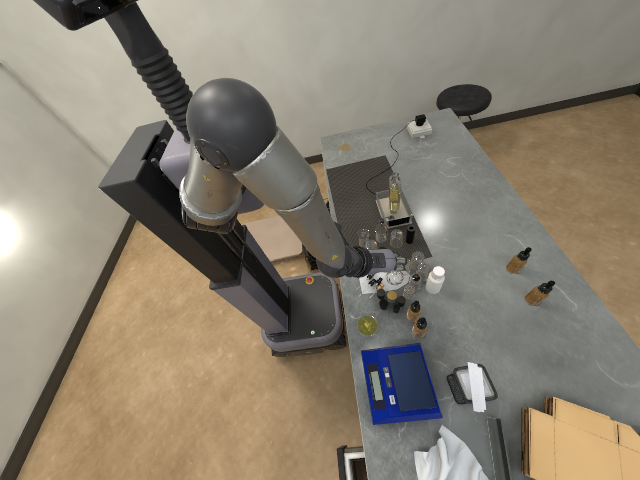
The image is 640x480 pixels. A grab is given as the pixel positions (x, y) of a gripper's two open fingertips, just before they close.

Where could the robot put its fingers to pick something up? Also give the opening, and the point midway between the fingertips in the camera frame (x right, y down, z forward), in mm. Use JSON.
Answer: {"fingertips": [[452, 390], [489, 379]], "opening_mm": 84, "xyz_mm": [341, 327, 572]}

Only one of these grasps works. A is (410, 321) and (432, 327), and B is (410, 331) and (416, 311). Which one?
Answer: A

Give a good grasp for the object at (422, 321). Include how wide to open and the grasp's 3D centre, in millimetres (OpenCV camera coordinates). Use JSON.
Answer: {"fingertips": [[411, 316], [432, 333]], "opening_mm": 62, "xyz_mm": [260, 217, 650]}

